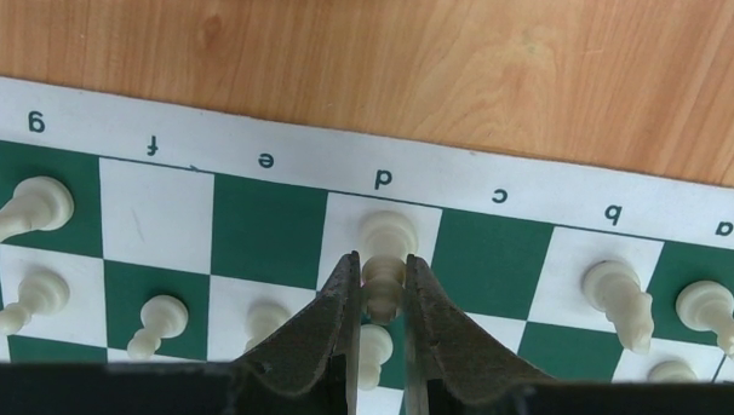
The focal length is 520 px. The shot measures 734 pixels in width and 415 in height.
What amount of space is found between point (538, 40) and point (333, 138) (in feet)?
0.220

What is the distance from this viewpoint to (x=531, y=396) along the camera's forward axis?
36 mm

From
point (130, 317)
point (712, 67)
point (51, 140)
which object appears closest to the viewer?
point (712, 67)

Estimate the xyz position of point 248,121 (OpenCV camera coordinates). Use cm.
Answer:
(-3.6, -2.6, 16.2)

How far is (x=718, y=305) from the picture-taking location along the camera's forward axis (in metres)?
0.165

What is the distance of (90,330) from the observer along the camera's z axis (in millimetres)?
194

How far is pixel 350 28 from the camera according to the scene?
152 millimetres

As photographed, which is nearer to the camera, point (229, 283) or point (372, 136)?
point (372, 136)

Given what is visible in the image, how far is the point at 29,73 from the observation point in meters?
0.163

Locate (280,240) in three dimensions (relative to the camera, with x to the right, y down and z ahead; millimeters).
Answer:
(-29, 11, 176)

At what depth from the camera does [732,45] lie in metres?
0.146

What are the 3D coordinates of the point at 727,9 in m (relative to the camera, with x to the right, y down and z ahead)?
(0.102, -0.057, 0.143)

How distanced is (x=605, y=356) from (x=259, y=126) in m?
0.144

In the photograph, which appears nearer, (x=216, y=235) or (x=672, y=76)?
(x=672, y=76)

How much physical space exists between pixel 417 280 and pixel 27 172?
0.136 metres

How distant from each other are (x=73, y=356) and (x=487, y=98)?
0.176m

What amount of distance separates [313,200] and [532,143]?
0.071 m

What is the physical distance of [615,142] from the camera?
0.158 meters

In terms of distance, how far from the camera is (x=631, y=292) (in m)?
0.156

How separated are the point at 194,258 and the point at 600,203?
13.6cm

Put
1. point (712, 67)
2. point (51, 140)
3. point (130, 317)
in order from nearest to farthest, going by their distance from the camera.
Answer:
point (712, 67) → point (51, 140) → point (130, 317)

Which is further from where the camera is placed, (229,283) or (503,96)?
(229,283)

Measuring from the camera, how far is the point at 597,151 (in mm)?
160
